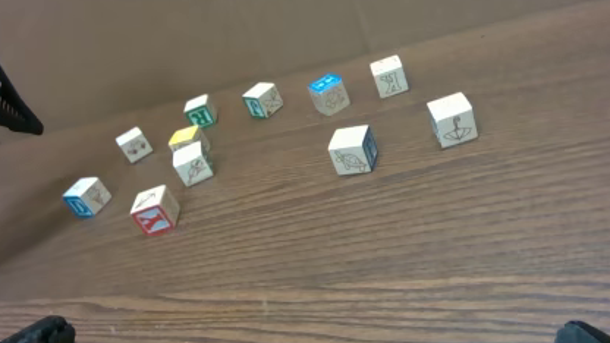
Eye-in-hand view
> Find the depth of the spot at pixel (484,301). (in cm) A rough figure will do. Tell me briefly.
Relative to the camera, the spot at pixel (484,301) sits at a depth of 26 centimetres.
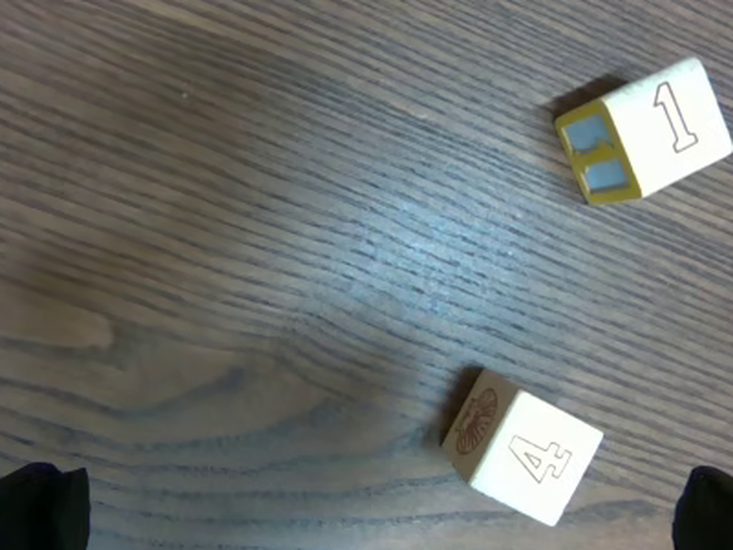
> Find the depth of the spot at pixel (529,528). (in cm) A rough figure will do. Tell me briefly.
Relative to the camera, the spot at pixel (529,528) sits at a depth of 20 centimetres.
